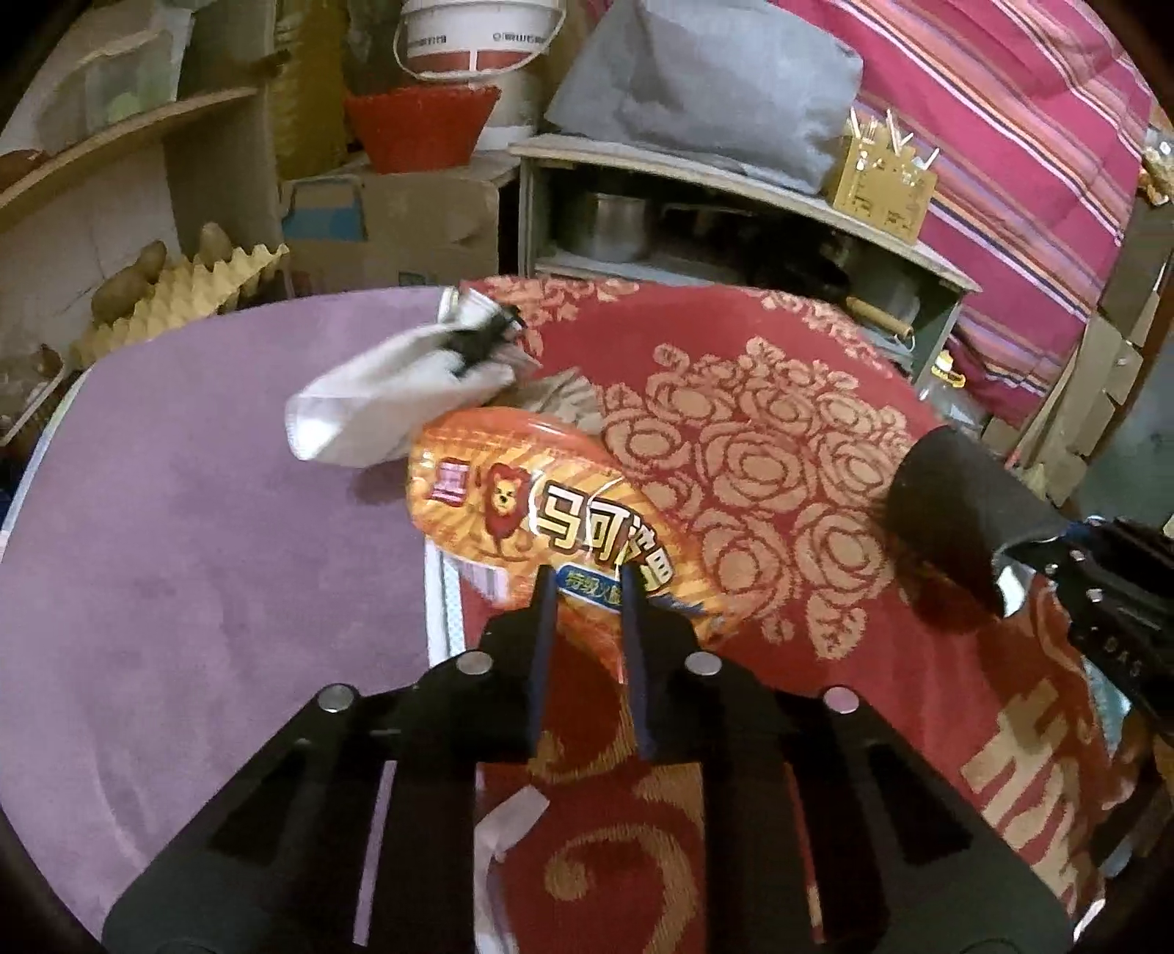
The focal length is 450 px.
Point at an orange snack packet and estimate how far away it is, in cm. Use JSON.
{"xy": [511, 492], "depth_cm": 13.0}
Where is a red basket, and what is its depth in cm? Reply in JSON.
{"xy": [413, 127], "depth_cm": 44.5}
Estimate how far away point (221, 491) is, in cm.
15.7
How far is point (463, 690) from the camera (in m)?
0.070
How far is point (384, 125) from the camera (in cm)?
43.4
